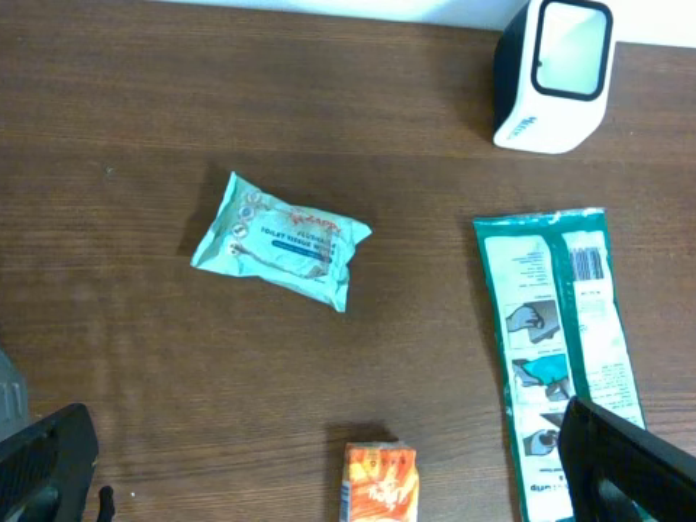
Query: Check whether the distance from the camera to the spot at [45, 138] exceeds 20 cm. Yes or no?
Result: yes
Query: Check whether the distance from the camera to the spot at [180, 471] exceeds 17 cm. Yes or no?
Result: yes
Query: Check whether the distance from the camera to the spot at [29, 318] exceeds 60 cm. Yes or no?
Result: no
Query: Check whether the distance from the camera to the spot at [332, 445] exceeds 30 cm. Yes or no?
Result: yes
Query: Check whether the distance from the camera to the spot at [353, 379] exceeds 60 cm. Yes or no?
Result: no
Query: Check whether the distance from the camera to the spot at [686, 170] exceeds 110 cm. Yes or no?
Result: no
